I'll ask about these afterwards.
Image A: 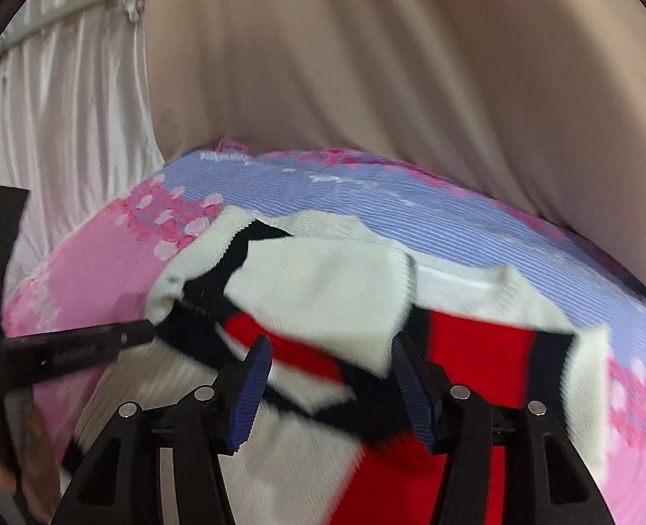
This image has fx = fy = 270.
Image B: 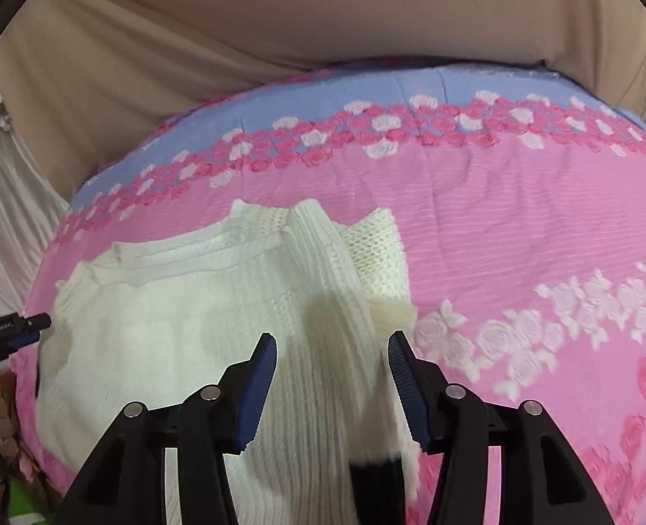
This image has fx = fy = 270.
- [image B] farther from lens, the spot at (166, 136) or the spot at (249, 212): The spot at (166, 136).
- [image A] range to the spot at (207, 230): 0.31 metres.
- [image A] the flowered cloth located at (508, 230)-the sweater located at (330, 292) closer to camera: The sweater.
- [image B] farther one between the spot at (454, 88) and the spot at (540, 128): The spot at (454, 88).
